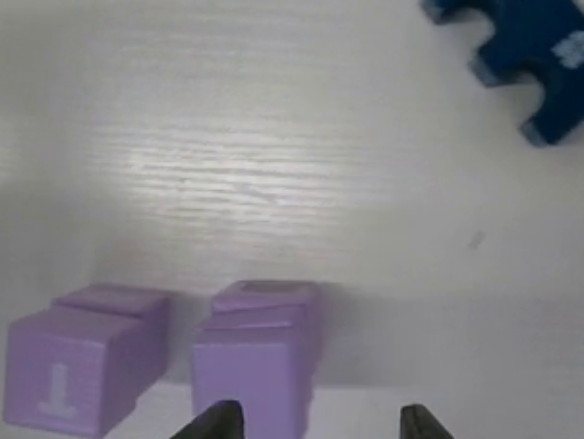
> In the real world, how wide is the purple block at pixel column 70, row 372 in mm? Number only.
36
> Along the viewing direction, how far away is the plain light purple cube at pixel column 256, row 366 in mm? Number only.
203
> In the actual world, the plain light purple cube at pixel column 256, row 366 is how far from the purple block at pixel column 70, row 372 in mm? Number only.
52
